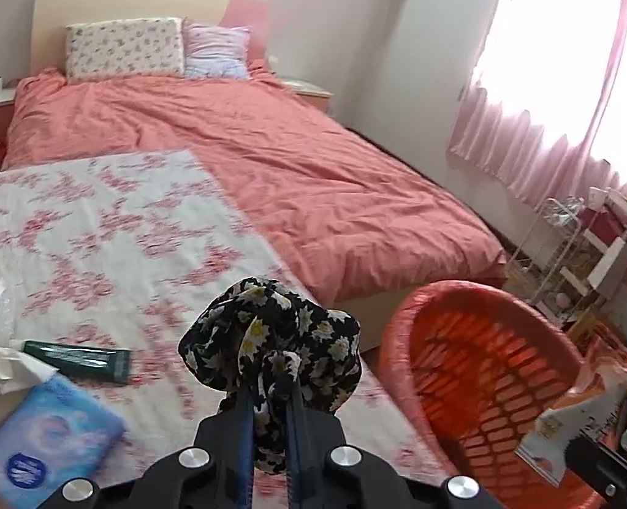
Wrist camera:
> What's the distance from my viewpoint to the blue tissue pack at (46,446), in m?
0.13 m
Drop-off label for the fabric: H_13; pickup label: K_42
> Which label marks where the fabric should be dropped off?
The fabric should be dropped off at H_13.
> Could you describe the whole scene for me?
A black gripper holds a bunched-up piece of fabric over a surface covered with a floral cloth, where a dark tube and a blue packet also lie. A red plastic basket stands to the right. Behind them is a bed with coral bedding and pillows, near a bright window with pink curtains.
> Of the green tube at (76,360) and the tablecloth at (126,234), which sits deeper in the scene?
the tablecloth
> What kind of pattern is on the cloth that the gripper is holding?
It has a pattern of small pale flowers on a black background.
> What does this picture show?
It shows a robot-style gripper holding a piece of fabric in a bedroom.
